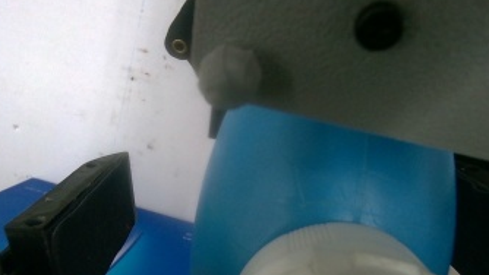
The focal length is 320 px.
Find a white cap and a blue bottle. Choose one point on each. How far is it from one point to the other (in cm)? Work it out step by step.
White cap: at (336, 272), depth ≈ 5.1 cm
Blue bottle: at (302, 173), depth ≈ 6.6 cm
Difference across the image ≈ 1.5 cm
Depth difference = 6.6 - 5.1 = 1.5 cm
Distance = √(difference across the image² + depth difference²) = √(1.5² + 1.5²) = 2.1 cm
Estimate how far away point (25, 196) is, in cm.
33.0
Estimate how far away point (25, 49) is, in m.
0.337
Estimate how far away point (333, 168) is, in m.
0.066
